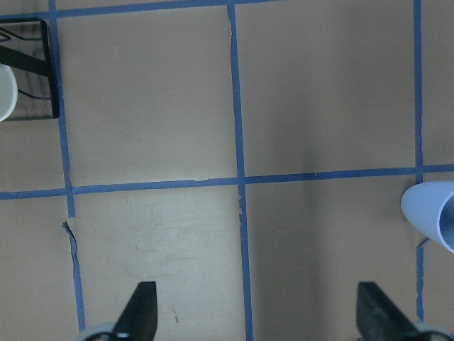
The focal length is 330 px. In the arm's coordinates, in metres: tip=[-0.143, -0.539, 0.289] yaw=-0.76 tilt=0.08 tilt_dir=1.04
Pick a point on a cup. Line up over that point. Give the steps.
Cup: at (428, 202)
Going straight down, the gripper lands at: (244, 206)
Gap right in the image ~ 0.208 m
Gap up in the image ~ 0.013 m
Image right, in the arm's axes = (cos(yaw), sin(yaw)) = (cos(-0.76), sin(-0.76)) = (0.725, -0.689)
Image up, in the arm's axes = (-sin(yaw), cos(yaw)) = (0.689, 0.725)
Move = gap right * image right + gap up * image up = 0.208 * (0.725, -0.689) + 0.013 * (0.689, 0.725) = (0.160, -0.134) m
New position = tip + move = (-0.143, -0.539) + (0.160, -0.134) = (0.017, -0.673) m
Distance to move = sqrt(0.160**2 + (-0.134)**2) = 0.209 m
Lined up to begin with (within 0.02 m)? 0.209 >= 0.02, so no
